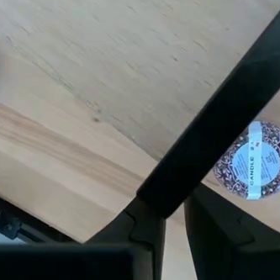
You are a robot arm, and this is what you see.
1. What distance separates the spot at pixel (240, 31) from the camera?
[1] 21.9 cm
[2] 15.7 cm
1
2. How far is the spot at pixel (101, 23) to the mauve round at (254, 162)?
[1] 17.4 cm
[2] 28.5 cm
1
3. how far the spot at pixel (76, 159) from the spot at pixel (212, 274)
[1] 6.8 cm
[2] 14.5 cm
[3] 21.2 cm
[4] 9.9 cm
3
4. What's the z-distance of the spot at pixel (92, 101) from the camera?
[1] 52.7 cm
[2] 108.2 cm
[3] 25.6 cm
3
